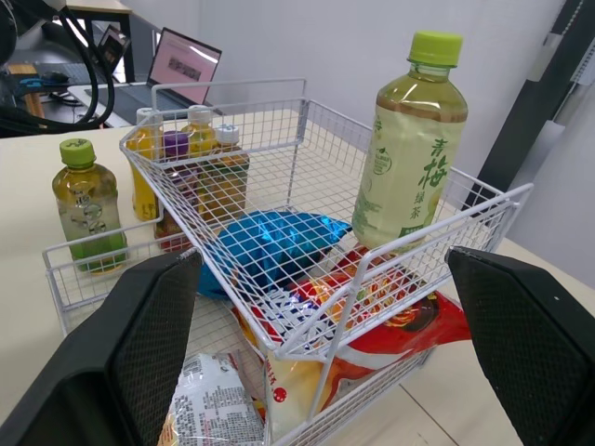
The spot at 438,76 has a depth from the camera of 23.3 centimetres.
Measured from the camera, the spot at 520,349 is 7.2 centimetres away.
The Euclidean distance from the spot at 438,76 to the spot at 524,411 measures 21.4 centimetres.
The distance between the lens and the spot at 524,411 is 7.0 centimetres.
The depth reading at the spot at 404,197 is 26.3 centimetres.
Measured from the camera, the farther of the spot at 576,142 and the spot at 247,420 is the spot at 576,142.
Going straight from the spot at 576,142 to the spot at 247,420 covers 73.6 centimetres.
